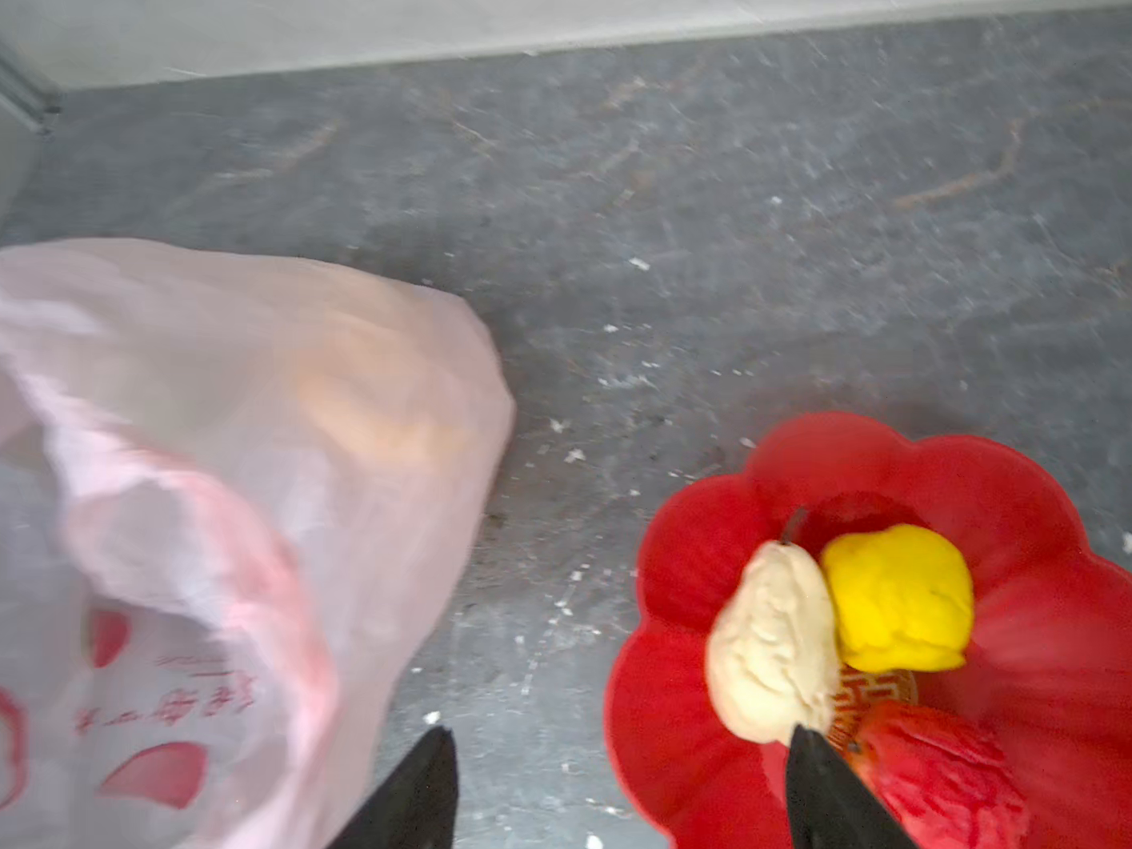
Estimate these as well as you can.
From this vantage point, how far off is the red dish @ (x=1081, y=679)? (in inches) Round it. Relative to the camera, the red dish @ (x=1081, y=679) sits at a depth of 10 inches.
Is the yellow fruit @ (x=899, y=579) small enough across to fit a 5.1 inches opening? Yes
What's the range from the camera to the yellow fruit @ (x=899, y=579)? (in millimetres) The yellow fruit @ (x=899, y=579) lies at roughly 245 millimetres from the camera.
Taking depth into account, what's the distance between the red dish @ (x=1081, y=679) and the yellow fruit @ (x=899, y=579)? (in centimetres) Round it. Measured in 3D, the distance from the red dish @ (x=1081, y=679) to the yellow fruit @ (x=899, y=579) is 10 centimetres.
